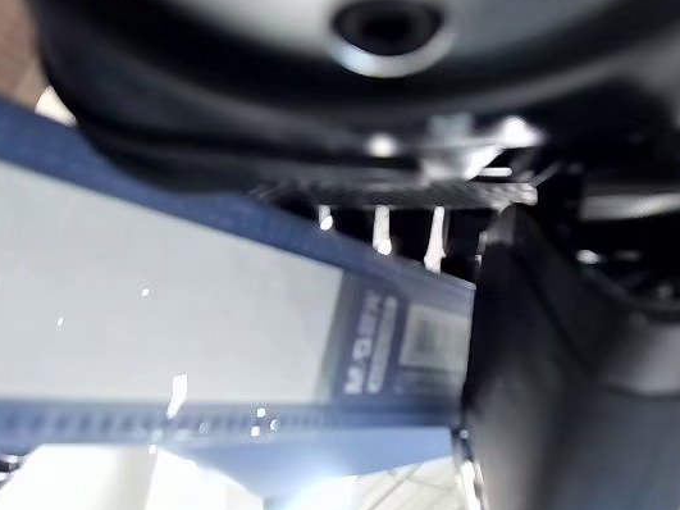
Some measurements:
<question>How far does pixel (498, 420) lie from the point of view of this shot (centimeters)?</question>
<answer>6.3</answer>
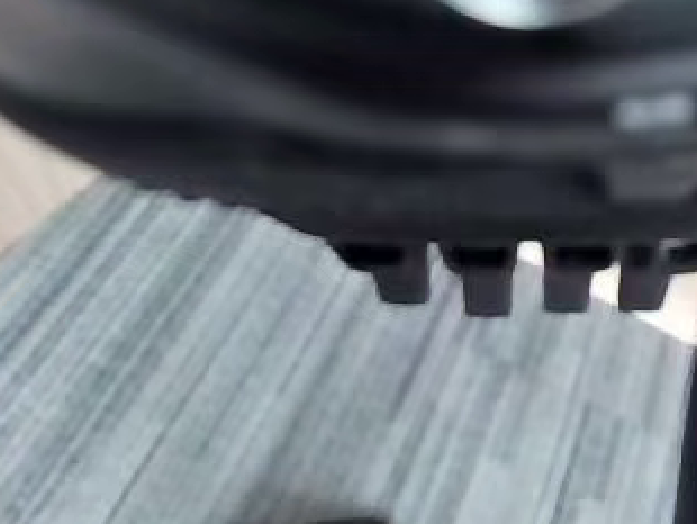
<question>How far does pixel (55, 446) lie from the point of view of this shot (centimeters)?</question>
<answer>56.6</answer>
